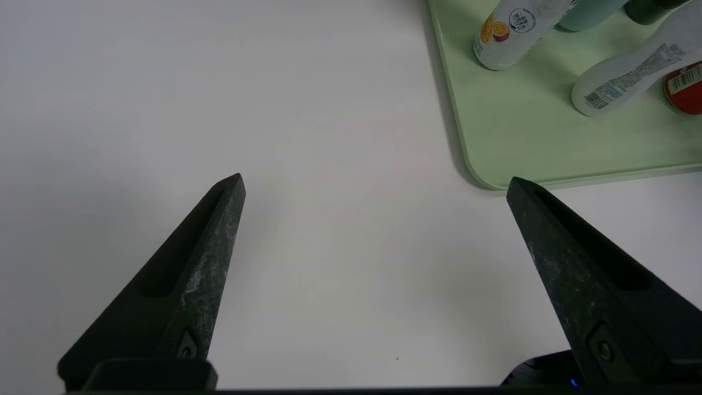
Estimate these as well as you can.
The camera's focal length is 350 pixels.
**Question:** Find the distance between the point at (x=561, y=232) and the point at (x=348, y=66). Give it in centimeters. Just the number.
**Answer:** 27.6

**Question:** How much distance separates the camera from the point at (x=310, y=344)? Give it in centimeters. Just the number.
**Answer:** 27.0

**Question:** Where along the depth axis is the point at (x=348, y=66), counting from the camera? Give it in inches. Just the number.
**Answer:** 13.0

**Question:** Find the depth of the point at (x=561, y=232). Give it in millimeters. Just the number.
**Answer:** 97

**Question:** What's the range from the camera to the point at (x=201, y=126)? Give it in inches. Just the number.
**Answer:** 11.7

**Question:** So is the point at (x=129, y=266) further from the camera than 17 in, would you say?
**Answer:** no

